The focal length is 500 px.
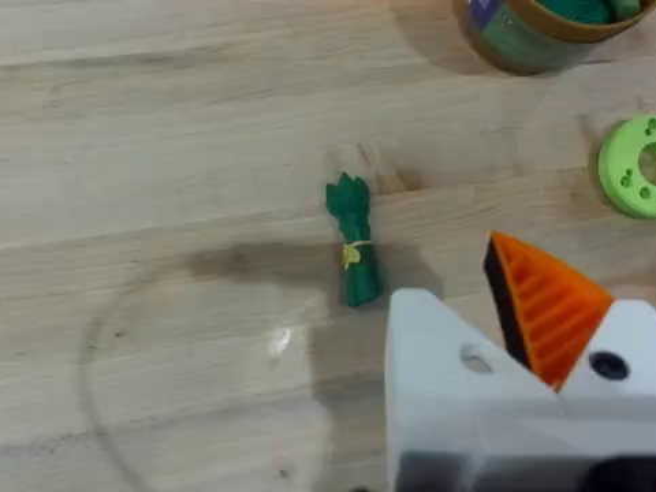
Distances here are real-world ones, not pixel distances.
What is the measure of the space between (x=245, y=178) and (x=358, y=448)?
0.747 feet

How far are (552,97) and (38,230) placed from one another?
433mm

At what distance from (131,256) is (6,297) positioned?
90 millimetres

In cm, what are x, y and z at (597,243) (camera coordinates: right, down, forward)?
(23.2, -0.2, 41.2)

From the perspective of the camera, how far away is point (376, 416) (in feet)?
1.250

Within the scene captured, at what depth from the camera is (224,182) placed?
15.78 inches

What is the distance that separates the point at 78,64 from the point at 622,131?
445 mm

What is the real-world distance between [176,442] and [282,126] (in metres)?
0.255

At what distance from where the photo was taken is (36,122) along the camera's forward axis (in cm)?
40.0

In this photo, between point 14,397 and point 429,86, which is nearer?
point 14,397

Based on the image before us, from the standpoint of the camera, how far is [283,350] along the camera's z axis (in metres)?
0.385

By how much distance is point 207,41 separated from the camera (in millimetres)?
419

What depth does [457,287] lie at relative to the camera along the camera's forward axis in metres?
0.399

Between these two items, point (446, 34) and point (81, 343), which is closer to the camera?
point (81, 343)

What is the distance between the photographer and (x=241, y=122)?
1.344 ft

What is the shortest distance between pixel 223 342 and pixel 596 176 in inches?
13.53

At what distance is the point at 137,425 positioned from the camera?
1.221 ft

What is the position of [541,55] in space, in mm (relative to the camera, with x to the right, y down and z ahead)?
(169, -150, 382)

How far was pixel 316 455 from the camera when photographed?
37.5 centimetres

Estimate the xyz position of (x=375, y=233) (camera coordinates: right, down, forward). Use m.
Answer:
(0.039, -0.010, 0.402)
